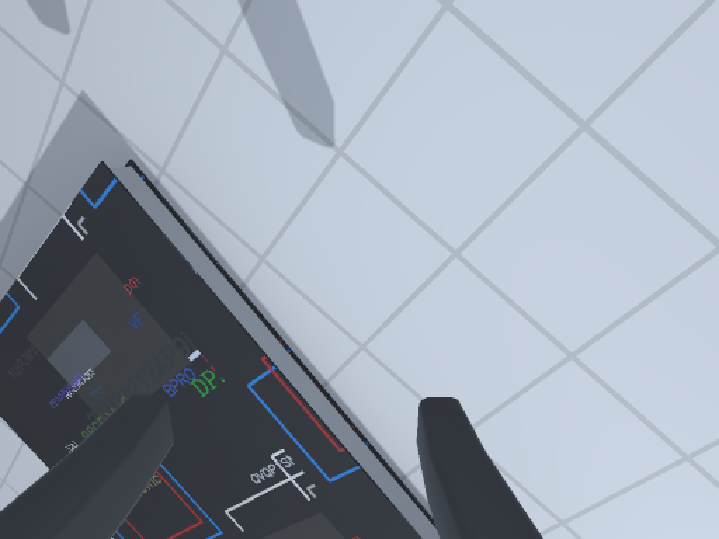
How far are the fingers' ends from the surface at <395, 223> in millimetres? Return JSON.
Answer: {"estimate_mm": 65}
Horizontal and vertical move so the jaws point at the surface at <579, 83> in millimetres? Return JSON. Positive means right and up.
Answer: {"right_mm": 72, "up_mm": 78}
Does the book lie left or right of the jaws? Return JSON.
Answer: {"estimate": "left"}
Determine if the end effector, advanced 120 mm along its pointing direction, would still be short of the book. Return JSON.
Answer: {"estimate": false}
